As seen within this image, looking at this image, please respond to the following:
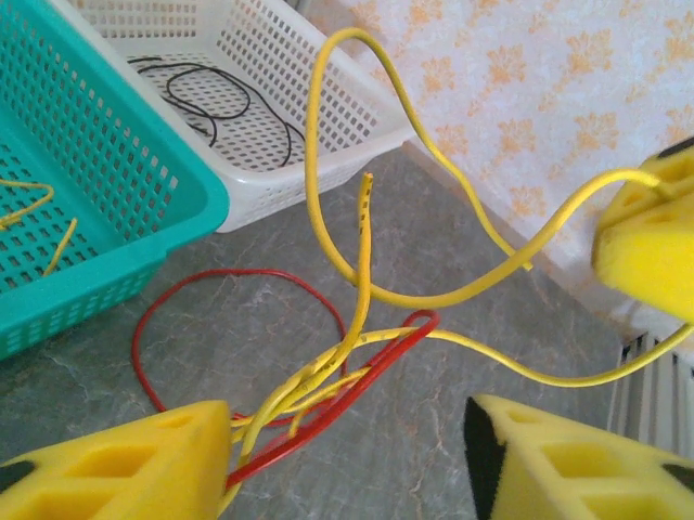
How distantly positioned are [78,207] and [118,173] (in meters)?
0.058

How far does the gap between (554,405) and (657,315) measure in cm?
27.7

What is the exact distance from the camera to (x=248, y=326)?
13.25 inches

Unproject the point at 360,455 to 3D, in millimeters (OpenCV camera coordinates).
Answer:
(14, 142, 309)

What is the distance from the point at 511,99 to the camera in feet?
1.868

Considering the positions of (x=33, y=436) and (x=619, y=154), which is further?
(x=619, y=154)

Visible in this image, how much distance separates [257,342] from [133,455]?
0.860 feet

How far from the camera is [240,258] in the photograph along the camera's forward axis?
37.5 centimetres

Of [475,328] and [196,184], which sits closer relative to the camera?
[196,184]

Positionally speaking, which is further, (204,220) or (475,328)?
(475,328)

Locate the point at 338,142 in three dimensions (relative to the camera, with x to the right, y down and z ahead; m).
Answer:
(-0.003, -0.139, 0.500)

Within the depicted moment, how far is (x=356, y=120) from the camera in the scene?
0.483 meters

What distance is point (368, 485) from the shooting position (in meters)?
0.297

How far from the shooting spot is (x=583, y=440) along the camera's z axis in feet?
0.229

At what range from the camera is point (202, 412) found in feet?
0.271

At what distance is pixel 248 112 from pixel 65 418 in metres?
0.378

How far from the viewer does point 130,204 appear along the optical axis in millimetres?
305

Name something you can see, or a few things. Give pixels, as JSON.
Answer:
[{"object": "black cable", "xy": [211, 103]}, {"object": "red cable", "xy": [384, 365]}, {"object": "thick yellow cable", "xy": [312, 163]}]
